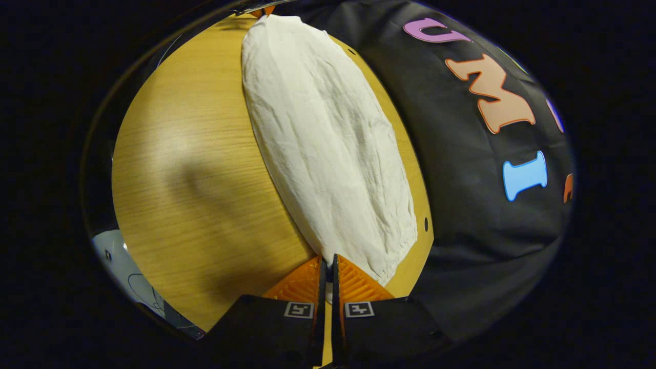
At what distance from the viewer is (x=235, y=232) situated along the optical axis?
10.2 cm

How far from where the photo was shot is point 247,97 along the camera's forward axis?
11.8 centimetres

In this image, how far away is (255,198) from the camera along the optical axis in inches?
4.70

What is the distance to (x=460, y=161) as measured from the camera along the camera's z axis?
0.426 m

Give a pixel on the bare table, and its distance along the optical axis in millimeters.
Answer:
(195, 194), 85 millimeters

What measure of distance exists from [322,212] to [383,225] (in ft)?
0.364

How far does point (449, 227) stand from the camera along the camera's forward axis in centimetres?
52.7

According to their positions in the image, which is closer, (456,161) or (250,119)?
(250,119)

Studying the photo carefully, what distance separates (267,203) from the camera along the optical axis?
126 millimetres

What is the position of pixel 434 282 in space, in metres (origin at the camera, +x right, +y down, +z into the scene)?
(0.505, 0.509, 0.527)

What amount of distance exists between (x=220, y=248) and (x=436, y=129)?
0.643 meters

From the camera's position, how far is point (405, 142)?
18.04 inches

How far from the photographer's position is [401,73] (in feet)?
1.360

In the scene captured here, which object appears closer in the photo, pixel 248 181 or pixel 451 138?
pixel 248 181

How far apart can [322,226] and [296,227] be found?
0.076 feet

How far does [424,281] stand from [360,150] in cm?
78.7

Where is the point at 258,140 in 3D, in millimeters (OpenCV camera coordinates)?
(-61, -48, 127)

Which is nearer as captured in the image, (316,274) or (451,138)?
(316,274)

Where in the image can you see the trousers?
(328, 148)
